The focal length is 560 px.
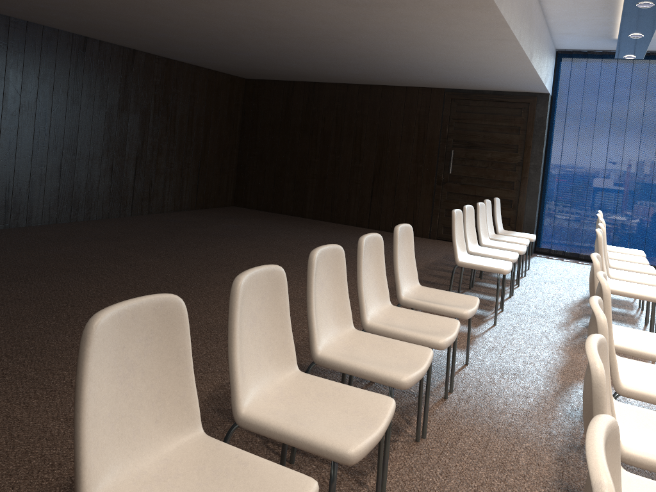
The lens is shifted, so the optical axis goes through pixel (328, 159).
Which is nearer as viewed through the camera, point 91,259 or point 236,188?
point 91,259

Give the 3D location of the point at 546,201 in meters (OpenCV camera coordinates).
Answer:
(3.34, 0.65, 8.60)

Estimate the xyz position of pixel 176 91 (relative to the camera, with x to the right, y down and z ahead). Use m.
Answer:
(-2.44, -1.09, 9.04)

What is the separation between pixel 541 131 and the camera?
8.46 m

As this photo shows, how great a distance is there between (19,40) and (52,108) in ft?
2.98

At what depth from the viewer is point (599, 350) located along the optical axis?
1.64m

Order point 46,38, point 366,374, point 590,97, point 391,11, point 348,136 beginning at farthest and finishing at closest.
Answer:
point 348,136 → point 590,97 → point 46,38 → point 391,11 → point 366,374

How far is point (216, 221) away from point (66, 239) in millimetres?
2674

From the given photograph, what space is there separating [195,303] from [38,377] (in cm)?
158

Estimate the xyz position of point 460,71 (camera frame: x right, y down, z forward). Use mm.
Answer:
(1690, -1117, 7140)

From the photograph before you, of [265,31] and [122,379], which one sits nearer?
[122,379]

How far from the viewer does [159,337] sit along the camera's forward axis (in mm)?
1623

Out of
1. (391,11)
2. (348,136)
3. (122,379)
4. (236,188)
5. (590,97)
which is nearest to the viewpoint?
(122,379)

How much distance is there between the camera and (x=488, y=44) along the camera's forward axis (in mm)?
5303

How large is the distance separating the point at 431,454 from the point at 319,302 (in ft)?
2.85

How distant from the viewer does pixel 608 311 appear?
8.02 feet

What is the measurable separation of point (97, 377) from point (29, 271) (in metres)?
4.10

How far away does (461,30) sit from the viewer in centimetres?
483

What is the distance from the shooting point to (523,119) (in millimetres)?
8579

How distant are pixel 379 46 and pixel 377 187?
3953 mm

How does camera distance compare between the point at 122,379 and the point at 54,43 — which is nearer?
the point at 122,379

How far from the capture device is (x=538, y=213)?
8750 millimetres

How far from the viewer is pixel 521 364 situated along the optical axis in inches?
152
